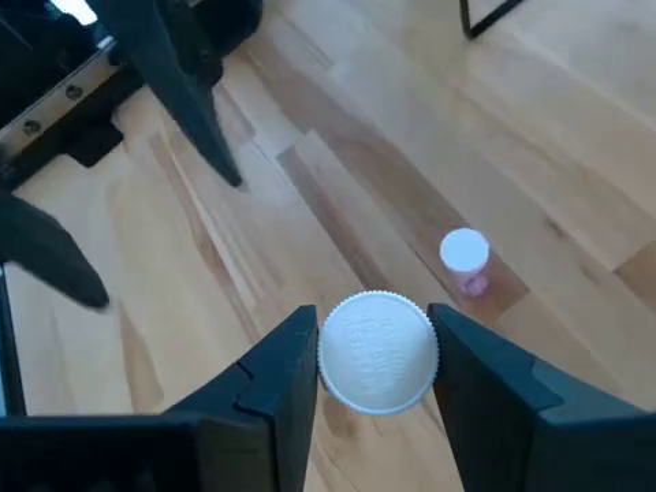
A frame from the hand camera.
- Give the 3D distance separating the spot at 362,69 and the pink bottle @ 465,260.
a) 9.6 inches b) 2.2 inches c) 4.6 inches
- a
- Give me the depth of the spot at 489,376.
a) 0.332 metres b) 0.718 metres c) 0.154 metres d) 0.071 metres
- d
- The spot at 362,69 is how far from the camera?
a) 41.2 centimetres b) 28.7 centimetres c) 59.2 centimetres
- a
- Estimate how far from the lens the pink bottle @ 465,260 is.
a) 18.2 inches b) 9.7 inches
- b
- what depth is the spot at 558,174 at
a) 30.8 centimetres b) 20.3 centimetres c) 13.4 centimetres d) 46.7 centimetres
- a
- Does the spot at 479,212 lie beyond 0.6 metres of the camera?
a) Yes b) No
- b
